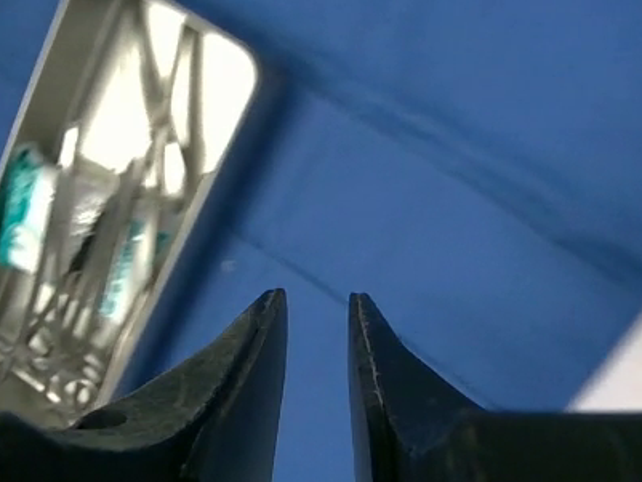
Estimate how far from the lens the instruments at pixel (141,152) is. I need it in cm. Roughly 27.3 centimetres
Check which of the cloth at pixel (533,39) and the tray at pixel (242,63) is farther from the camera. The tray
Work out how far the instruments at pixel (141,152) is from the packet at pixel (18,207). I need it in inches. Roughly 2.2 inches
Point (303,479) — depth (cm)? Roughly 27.6 centimetres
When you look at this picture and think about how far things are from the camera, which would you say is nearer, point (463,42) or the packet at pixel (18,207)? Point (463,42)
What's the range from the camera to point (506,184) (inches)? Roughly 9.0 inches
